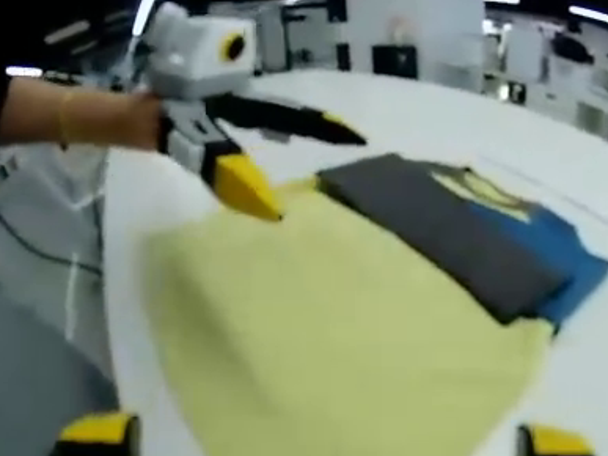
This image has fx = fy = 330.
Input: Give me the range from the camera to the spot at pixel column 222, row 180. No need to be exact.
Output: Looks like 18 cm.
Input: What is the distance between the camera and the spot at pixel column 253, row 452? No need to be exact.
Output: Estimated at 16 cm.
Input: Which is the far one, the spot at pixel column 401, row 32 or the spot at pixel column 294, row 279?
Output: My answer is the spot at pixel column 401, row 32.
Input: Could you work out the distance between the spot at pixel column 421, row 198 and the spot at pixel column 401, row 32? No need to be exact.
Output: Around 288 cm, point to point.
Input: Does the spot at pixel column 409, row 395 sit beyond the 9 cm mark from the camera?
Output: yes
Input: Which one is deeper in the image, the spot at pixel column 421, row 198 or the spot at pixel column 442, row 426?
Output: Probably the spot at pixel column 421, row 198.
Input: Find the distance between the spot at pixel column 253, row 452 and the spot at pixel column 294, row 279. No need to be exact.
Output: About 15 cm, straight-line.
